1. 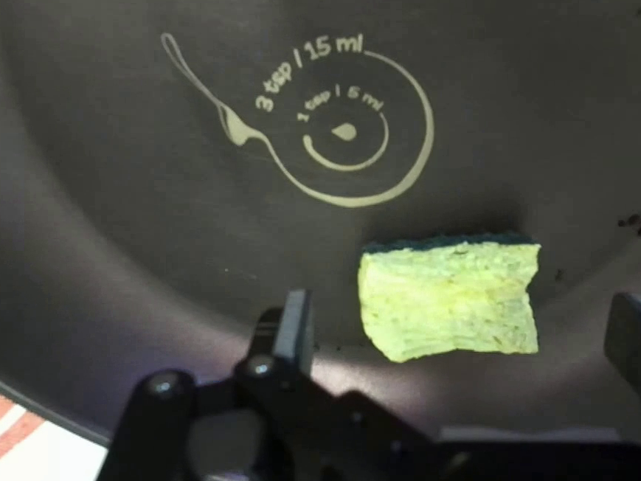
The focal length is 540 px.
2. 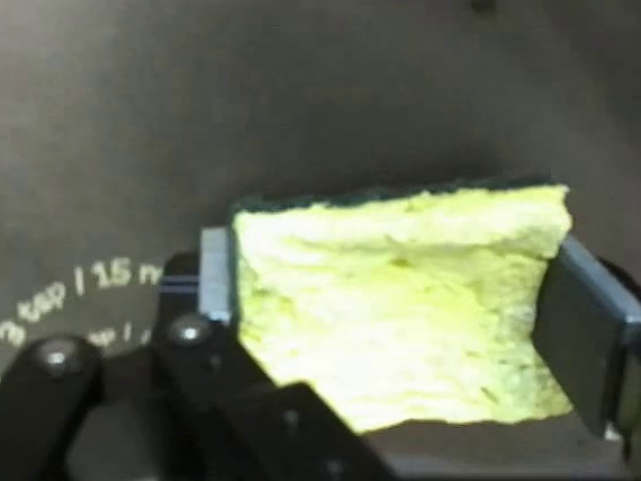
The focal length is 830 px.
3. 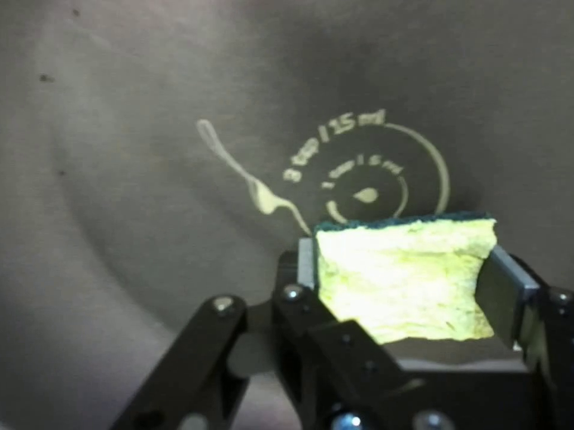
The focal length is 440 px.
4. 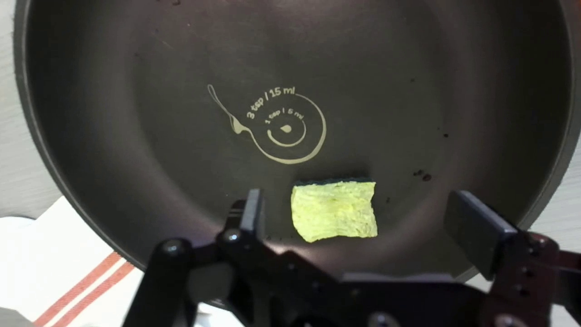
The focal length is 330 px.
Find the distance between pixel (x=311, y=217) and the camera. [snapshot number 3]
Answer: About 172 millimeters
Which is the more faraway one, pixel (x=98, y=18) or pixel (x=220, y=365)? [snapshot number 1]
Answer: Pixel (x=220, y=365)
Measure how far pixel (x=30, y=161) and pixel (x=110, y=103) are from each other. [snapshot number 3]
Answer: About 42 millimeters
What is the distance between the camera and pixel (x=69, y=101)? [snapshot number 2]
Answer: About 156 millimeters
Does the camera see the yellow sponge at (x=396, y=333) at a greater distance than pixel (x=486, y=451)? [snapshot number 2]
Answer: Nope
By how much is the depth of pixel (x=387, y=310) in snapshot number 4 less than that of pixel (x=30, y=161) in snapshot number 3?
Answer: 90 millimeters
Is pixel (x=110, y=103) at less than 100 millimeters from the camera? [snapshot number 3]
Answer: Nope
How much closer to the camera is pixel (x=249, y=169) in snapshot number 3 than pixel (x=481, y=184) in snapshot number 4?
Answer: 62 millimeters
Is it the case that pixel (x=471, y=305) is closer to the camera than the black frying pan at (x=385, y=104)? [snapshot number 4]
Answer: Yep
